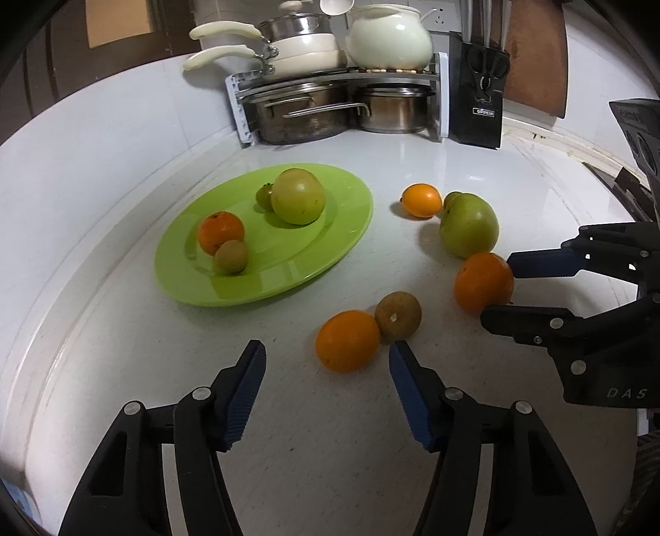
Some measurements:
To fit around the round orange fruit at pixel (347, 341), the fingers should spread 0.036 m.
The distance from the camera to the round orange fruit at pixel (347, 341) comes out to 0.123 m.
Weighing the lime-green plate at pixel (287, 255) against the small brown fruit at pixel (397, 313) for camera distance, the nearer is the small brown fruit.
